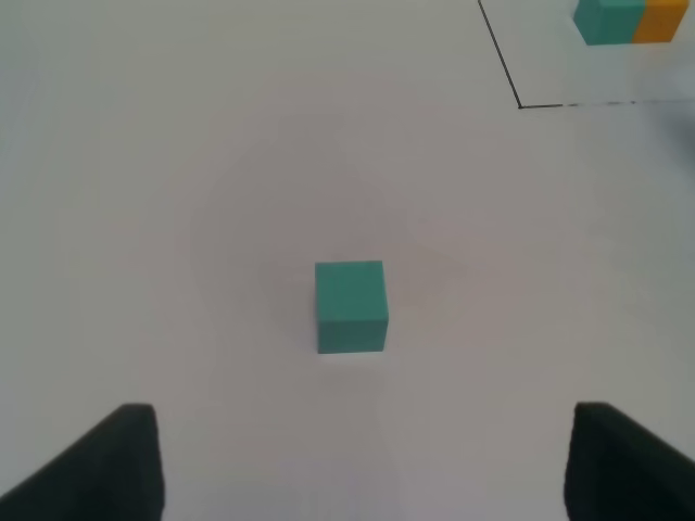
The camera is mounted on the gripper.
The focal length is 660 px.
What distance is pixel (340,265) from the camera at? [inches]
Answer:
~13.6 in.
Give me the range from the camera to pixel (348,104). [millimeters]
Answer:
~476 mm.
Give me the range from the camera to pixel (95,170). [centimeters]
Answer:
~43.5 cm.
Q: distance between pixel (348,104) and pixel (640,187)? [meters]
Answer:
~0.205 m.
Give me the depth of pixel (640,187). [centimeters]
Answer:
~43.3 cm.
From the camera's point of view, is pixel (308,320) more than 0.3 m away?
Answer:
Yes.
